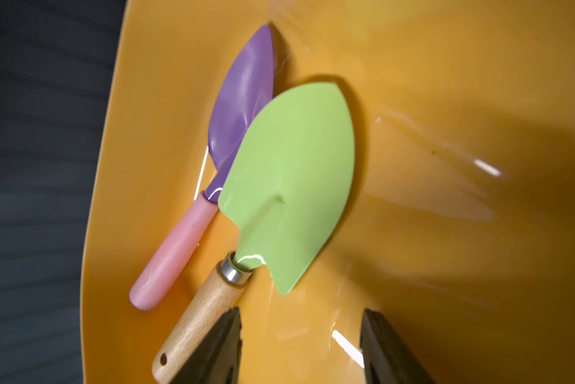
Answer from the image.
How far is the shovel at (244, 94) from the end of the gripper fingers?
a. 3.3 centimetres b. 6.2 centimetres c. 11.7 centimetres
c. 11.7 centimetres
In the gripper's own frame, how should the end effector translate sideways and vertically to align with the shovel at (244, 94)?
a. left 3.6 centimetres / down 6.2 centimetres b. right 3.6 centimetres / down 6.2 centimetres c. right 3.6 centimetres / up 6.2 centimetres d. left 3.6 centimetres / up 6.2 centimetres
d. left 3.6 centimetres / up 6.2 centimetres
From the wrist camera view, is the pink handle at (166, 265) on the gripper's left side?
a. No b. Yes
b. Yes
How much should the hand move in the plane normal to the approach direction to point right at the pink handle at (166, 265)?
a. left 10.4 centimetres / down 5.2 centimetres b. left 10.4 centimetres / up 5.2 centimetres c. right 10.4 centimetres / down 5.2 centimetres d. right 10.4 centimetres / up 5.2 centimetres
a. left 10.4 centimetres / down 5.2 centimetres
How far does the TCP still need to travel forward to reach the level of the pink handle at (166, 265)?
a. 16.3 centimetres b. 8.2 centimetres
b. 8.2 centimetres
